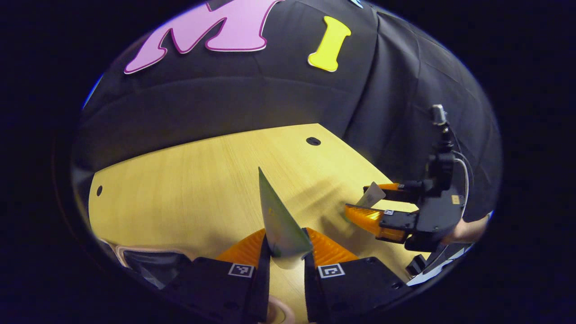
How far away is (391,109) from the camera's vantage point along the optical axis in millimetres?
562

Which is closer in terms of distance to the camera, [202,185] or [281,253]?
[281,253]

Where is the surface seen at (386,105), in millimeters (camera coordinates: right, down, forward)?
(525, -356, 566)

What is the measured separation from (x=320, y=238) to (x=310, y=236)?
0.034ft

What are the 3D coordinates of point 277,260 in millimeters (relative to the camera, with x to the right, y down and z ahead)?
(-9, 97, 101)

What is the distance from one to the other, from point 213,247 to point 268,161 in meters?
0.271

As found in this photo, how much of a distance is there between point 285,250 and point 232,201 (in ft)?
0.720

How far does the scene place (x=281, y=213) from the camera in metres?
0.080

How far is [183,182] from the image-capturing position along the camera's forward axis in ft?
0.913

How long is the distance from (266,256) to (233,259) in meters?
0.024

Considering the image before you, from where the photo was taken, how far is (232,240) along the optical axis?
205 millimetres

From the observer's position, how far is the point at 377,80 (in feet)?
1.666

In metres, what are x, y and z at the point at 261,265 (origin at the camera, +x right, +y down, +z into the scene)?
(-0.017, 0.074, 0.070)

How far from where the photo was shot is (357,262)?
62 mm

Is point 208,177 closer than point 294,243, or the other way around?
point 294,243

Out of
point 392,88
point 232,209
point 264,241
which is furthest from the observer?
point 392,88

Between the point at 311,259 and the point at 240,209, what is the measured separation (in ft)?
0.701

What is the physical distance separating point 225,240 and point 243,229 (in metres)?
0.041

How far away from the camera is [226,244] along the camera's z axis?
0.196 metres

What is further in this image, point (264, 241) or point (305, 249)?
point (264, 241)

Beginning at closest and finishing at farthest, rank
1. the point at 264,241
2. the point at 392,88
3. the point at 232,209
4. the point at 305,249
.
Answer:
1. the point at 305,249
2. the point at 264,241
3. the point at 232,209
4. the point at 392,88

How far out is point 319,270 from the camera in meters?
0.061

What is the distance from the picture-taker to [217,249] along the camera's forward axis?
0.184m
